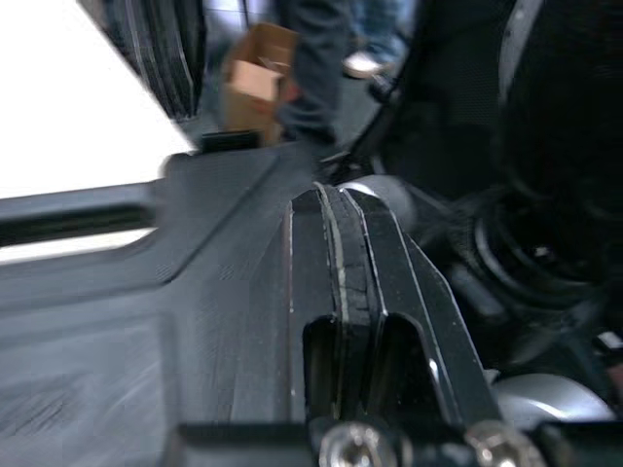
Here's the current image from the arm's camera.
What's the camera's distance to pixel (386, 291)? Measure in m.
About 0.062 m from the camera.
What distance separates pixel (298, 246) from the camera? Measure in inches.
2.6 in or so.
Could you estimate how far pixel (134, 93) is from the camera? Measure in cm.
Somewhere near 32.0 cm.
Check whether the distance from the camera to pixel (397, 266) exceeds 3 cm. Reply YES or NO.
YES
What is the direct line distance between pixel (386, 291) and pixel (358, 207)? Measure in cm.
That's roughly 2.3 cm.
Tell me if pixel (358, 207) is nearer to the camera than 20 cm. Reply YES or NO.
YES
